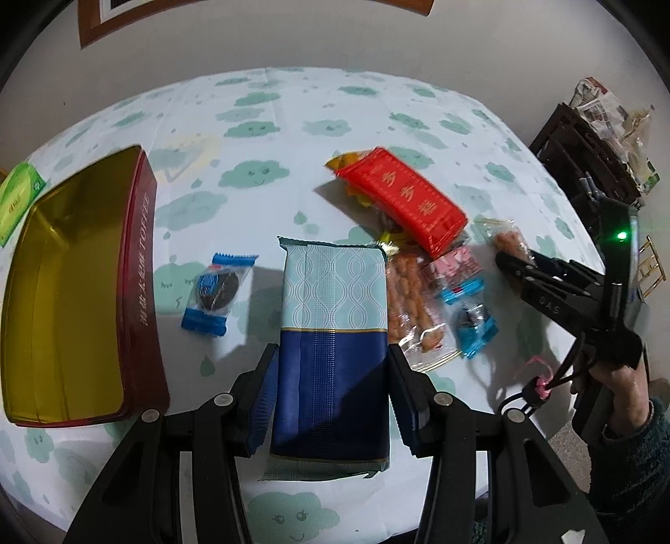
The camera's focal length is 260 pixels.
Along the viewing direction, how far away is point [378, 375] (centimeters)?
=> Roughly 10.5 cm
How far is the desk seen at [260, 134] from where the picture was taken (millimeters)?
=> Roughly 261 mm
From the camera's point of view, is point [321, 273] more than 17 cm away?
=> Nope
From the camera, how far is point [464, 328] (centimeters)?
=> Roughly 17.8 cm
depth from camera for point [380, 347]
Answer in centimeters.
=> Roughly 11.0 cm
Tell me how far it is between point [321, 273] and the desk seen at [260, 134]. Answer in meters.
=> Roughly 0.236 m
